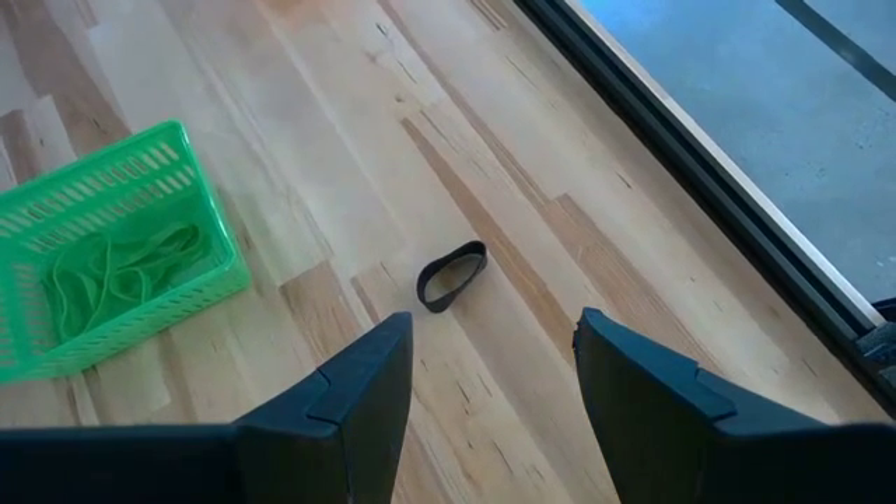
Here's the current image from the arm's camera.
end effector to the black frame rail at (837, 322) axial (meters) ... 0.146
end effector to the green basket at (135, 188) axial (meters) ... 0.203
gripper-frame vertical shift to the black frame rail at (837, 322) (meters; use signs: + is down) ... 0.080
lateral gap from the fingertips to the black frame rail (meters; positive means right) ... 0.220
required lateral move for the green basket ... left
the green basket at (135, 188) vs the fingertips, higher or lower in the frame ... higher
